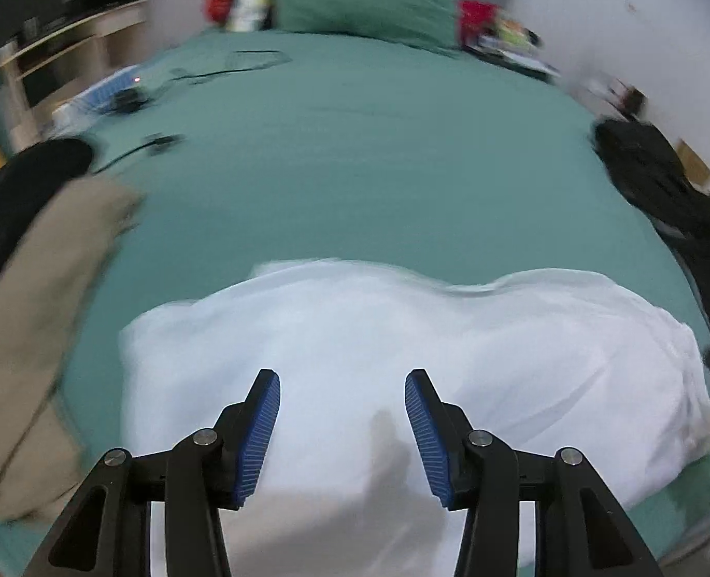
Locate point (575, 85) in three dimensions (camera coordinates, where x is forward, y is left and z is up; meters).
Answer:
(1.403, -1.470, 1.338)

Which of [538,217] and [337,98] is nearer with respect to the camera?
[538,217]

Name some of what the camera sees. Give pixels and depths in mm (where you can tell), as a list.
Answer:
- beige garment [36,317]
- white garment [450,369]: 191 mm
- green bed sheet [372,162]: 340 mm

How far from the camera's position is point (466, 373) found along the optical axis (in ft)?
0.623

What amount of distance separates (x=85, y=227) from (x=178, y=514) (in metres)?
0.242

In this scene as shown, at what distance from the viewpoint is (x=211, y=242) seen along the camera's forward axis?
0.247m

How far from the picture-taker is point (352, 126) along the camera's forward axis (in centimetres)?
38.8

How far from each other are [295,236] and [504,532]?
0.249 m

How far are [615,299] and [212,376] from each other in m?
0.377

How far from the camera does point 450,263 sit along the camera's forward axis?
26.5 cm

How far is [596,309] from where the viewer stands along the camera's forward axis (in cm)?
23.9

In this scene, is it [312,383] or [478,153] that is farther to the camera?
[478,153]

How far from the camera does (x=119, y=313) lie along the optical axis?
7.72 inches

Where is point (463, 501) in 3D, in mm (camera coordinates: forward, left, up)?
(61, -27, -51)

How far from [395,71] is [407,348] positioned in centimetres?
63.6

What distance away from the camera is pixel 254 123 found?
37.2cm

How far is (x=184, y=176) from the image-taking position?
295mm

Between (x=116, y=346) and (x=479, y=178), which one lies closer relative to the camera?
(x=116, y=346)
